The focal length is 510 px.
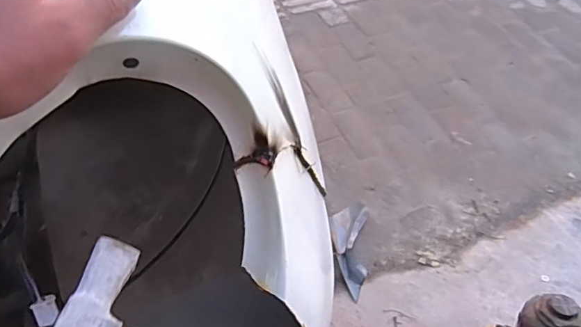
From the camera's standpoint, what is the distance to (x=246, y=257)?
0.407m

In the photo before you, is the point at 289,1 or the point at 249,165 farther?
the point at 289,1

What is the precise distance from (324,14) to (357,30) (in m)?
0.144

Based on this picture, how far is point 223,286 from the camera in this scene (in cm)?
64.5

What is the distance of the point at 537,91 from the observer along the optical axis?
1642 mm

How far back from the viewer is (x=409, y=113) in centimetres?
154.4

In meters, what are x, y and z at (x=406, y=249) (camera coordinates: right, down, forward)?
(0.284, 0.211, 1.256)

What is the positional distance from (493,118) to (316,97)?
54.2 centimetres

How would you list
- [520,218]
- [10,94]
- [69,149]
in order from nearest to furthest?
[10,94], [69,149], [520,218]

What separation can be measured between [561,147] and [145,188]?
1306mm

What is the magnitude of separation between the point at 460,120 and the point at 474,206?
0.312 m

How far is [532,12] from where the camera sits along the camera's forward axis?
6.324 feet

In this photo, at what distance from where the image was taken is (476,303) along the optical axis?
3.745ft

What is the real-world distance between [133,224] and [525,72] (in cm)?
149.1

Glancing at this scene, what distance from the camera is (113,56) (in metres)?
0.310

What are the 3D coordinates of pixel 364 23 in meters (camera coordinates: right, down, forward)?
(0.264, -0.503, 1.837)

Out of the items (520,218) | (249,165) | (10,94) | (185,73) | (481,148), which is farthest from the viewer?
(481,148)

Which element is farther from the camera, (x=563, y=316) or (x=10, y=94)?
(x=563, y=316)

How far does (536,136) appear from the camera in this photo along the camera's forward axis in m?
1.526

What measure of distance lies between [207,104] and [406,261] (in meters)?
0.977

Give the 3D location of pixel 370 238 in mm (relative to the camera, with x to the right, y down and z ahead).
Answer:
(199, 188, 1270)

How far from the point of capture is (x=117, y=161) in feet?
2.015

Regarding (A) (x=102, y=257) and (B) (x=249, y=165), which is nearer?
(A) (x=102, y=257)
